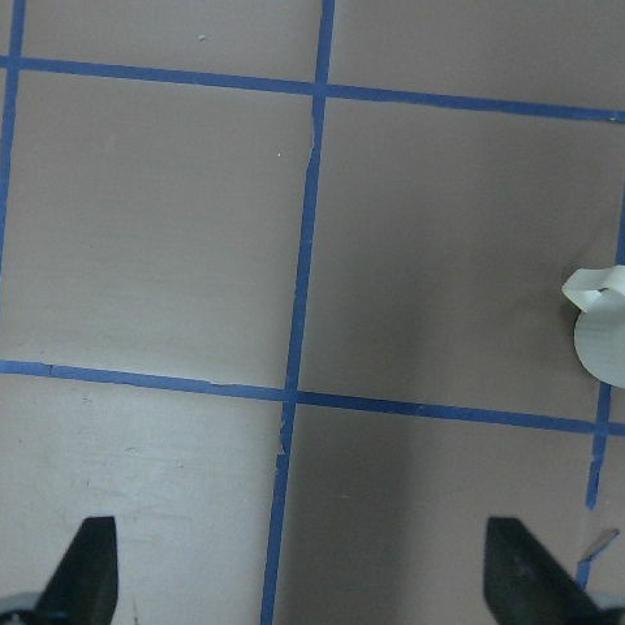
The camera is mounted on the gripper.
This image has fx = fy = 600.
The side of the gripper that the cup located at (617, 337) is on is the right.
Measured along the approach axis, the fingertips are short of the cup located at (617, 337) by twenty-four centimetres.
